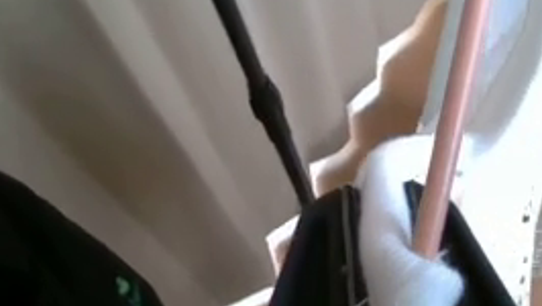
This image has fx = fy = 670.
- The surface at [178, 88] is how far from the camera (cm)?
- 99.1 cm
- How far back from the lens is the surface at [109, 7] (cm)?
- 83.0 cm
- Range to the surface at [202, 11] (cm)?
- 96.9 cm
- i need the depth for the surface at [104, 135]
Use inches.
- 35.5 in
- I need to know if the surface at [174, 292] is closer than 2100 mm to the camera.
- Yes
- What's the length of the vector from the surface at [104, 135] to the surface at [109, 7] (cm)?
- 16.8 cm
